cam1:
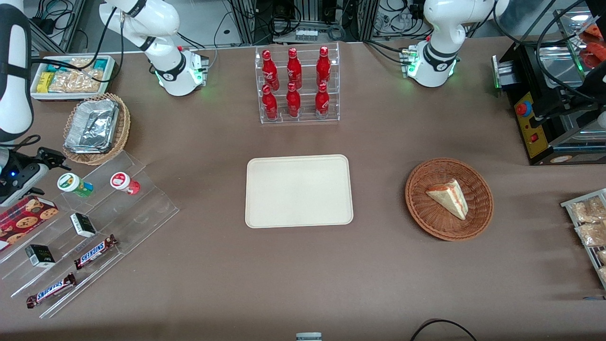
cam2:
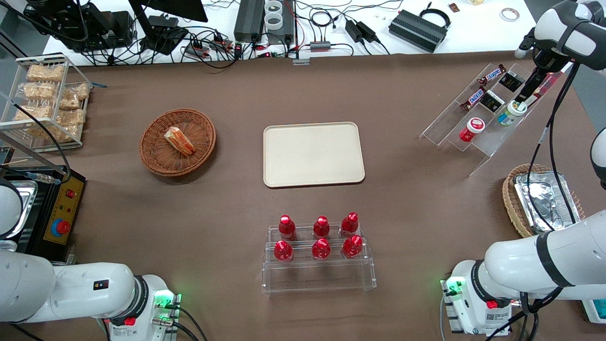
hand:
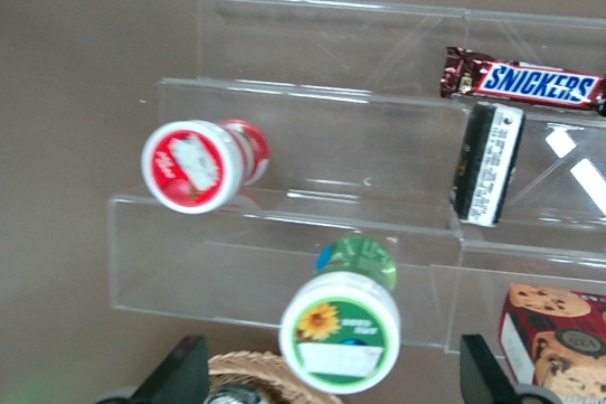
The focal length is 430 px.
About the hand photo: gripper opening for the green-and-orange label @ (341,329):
43 mm
